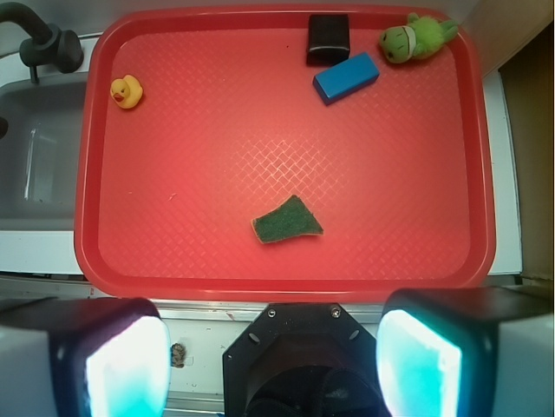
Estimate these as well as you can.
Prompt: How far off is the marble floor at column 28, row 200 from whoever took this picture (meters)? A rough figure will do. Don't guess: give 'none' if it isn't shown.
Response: none

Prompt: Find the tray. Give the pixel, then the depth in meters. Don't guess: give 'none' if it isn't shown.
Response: column 217, row 148, 0.31 m

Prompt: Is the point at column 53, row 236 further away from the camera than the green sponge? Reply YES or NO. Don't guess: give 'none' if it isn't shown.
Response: YES

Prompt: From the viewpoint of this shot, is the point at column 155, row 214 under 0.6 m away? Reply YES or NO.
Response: YES

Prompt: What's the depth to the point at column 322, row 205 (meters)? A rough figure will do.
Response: 0.29

